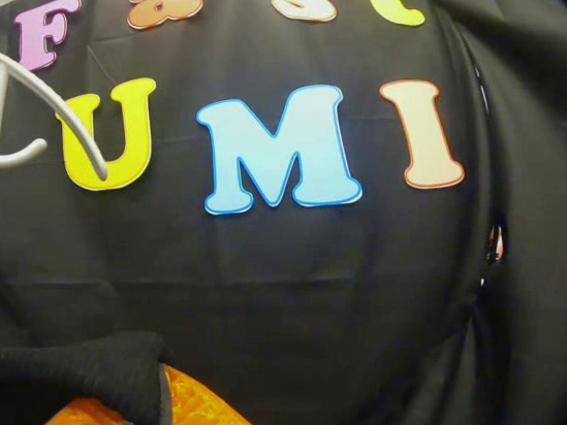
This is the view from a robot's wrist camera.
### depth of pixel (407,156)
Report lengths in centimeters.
about 72.2 centimeters

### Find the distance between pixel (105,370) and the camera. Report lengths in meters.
about 0.094 meters

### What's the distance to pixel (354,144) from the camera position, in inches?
about 28.3 inches

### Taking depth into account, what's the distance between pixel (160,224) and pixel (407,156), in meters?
about 0.591 meters

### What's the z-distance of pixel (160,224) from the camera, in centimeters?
about 68.1 centimeters

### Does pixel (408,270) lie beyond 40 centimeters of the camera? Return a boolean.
true

